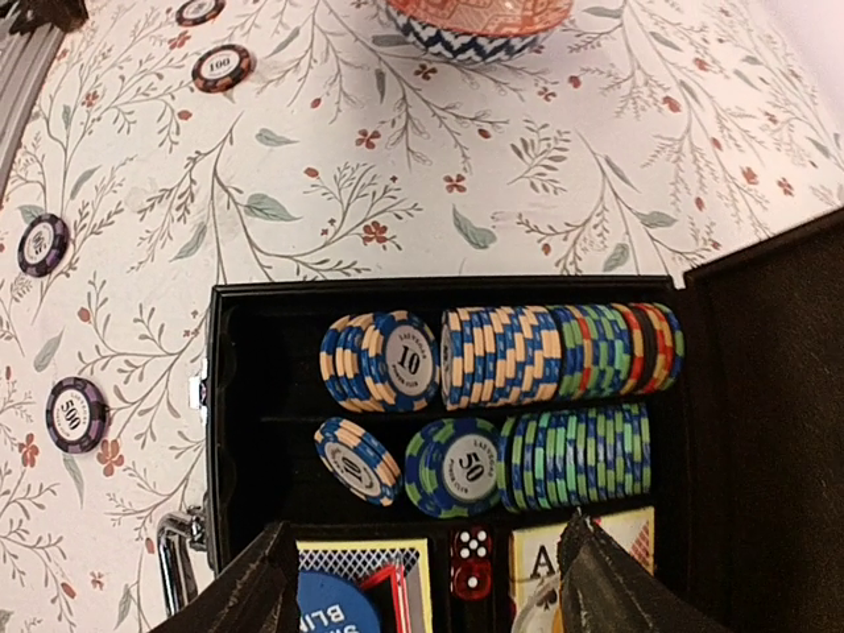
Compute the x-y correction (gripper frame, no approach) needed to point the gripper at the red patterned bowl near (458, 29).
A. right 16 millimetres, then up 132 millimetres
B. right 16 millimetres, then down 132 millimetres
A.

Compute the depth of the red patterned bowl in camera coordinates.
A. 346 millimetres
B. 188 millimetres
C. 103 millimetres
B.

